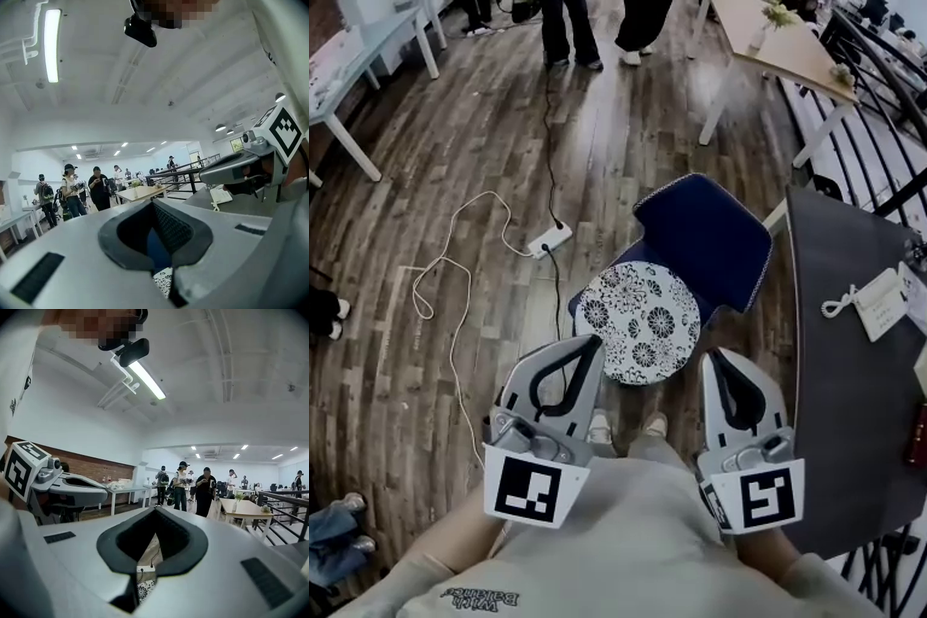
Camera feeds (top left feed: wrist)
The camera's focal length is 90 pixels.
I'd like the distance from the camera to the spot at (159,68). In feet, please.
6.6 ft

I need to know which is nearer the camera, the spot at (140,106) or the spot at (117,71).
the spot at (117,71)

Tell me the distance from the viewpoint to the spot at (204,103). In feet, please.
12.6 ft

